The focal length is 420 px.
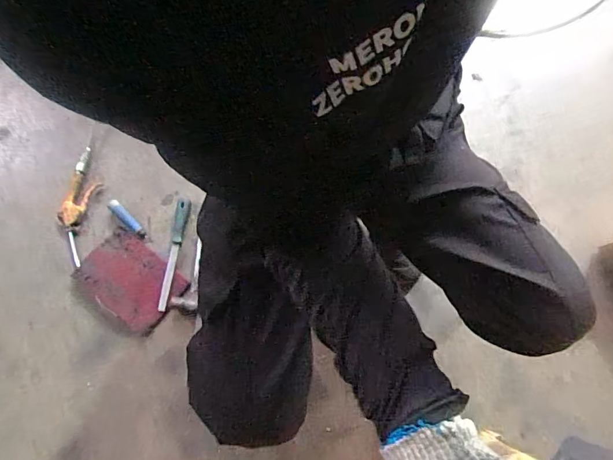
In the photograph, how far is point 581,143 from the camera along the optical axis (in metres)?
0.94

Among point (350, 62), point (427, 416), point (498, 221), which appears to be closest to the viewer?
point (350, 62)

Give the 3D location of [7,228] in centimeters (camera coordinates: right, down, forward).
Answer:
(-54.6, -0.3, 76.6)

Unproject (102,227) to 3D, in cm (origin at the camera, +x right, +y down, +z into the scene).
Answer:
(-39.5, -0.4, 81.4)

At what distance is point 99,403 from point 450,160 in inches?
28.98

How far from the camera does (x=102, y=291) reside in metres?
0.79

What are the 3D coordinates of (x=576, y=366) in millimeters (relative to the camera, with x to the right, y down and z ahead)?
(529, 267, 824)

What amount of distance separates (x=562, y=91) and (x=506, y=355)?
1.978 feet

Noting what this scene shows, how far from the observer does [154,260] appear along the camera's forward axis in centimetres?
84.0

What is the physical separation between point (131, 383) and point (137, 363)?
0.115 feet

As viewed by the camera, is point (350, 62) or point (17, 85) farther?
point (17, 85)

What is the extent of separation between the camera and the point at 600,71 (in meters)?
0.93

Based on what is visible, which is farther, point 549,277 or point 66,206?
point 66,206

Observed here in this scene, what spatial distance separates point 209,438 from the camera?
0.77m

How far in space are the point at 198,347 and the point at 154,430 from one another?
0.35 meters

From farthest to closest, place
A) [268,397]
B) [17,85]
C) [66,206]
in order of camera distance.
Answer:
[17,85] → [66,206] → [268,397]

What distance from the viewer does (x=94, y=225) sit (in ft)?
2.65

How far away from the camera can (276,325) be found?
0.49 m

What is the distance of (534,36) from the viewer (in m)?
0.96

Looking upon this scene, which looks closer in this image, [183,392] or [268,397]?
[268,397]

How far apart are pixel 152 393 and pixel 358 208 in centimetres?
56.4

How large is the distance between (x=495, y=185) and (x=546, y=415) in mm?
512

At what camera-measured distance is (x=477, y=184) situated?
54.6cm
